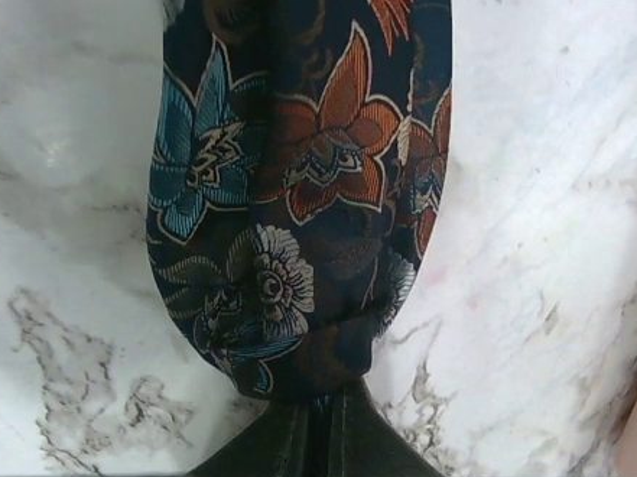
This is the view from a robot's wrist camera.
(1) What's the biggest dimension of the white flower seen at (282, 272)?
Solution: 21 mm
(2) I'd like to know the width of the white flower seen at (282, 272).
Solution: 10 mm
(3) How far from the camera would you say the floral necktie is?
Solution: 102 mm
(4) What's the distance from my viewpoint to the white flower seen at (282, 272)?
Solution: 107 mm
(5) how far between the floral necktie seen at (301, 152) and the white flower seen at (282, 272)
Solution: 22 mm
